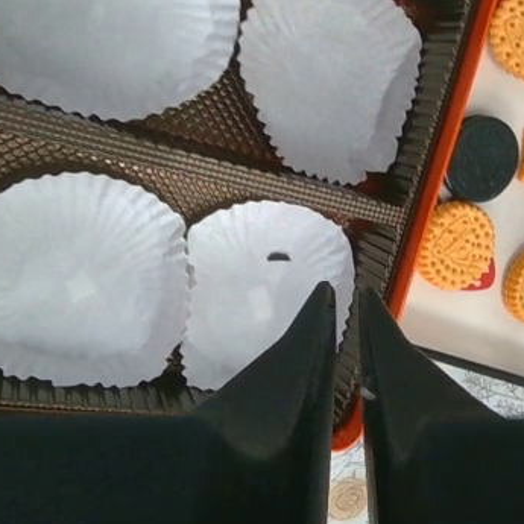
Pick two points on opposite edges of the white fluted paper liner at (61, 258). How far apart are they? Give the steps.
Physical span: about 8.3 cm
Endpoints: (61, 175), (61, 383)
Span in the image = 383 - 175 = 208 px
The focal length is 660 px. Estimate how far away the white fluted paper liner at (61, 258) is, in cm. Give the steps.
Depth = focal length * physical span / span in the image = 660 * 8.3 / 208 = 26.3 cm
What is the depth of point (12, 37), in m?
0.241
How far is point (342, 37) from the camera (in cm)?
30.0
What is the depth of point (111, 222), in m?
0.273
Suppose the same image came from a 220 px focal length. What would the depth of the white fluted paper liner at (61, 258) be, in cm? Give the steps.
Depth = focal length * physical span / span in the image = 220 * 8.3 / 208 = 8.8 cm
